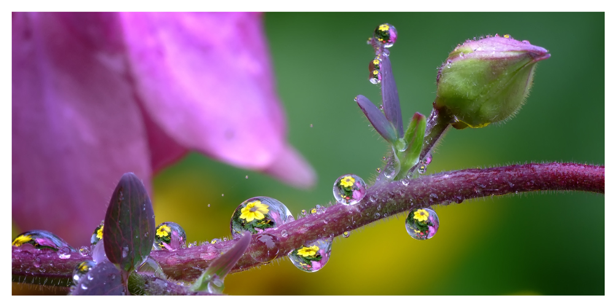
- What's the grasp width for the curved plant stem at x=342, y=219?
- 0.2 cm
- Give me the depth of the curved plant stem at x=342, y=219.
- 4.8 cm
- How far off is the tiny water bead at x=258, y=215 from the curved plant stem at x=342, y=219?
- 0.7 cm
